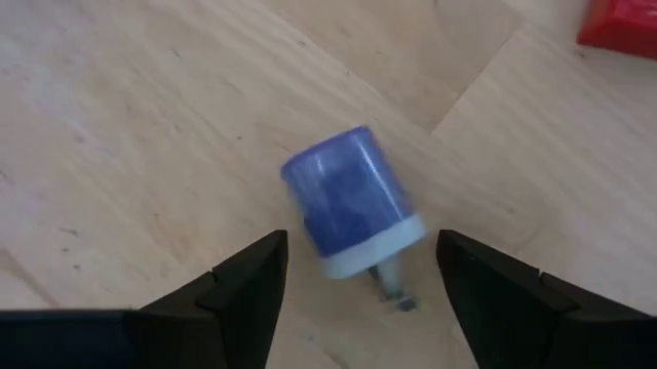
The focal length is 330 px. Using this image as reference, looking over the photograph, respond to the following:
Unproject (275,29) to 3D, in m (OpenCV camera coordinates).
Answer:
(-0.019, -0.055, 0.117)

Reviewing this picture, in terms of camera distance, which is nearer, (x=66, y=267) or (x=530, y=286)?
(x=530, y=286)

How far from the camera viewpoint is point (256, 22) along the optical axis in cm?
11.8

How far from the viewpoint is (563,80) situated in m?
0.103

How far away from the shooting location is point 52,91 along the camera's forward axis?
0.131 metres

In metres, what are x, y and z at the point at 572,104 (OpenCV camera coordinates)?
(0.076, -0.026, 0.103)

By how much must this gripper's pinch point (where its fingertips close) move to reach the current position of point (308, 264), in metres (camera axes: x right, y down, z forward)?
(-0.018, 0.009, 0.006)

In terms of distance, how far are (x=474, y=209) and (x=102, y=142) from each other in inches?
5.46

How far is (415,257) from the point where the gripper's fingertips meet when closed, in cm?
1.8

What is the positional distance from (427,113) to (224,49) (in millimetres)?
76

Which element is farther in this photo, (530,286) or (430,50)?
(430,50)

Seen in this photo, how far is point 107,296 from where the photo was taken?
5.02 inches

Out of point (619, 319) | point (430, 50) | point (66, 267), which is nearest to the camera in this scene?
point (619, 319)

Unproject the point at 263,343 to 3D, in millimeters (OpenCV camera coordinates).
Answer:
(-17, 39, 82)

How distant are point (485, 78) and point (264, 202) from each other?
0.277 ft

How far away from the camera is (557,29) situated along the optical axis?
0.103 meters

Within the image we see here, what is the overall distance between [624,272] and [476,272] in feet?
0.188

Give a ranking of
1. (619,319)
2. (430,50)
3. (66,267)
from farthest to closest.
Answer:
1. (66,267)
2. (430,50)
3. (619,319)

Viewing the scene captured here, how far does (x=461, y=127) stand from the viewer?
10.8 cm

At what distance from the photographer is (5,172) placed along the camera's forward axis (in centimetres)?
13.4

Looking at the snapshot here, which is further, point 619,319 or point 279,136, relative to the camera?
point 279,136

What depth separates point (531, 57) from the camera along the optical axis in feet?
0.343

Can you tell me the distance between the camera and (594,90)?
102 millimetres

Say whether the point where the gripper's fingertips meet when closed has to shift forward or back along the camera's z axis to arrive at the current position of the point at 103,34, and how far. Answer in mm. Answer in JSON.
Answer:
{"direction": "forward", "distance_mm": 18}

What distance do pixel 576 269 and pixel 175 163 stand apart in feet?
0.460

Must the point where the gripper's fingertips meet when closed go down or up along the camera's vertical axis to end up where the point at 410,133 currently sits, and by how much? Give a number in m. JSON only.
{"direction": "up", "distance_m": 0.036}

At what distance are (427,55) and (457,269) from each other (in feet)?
0.224
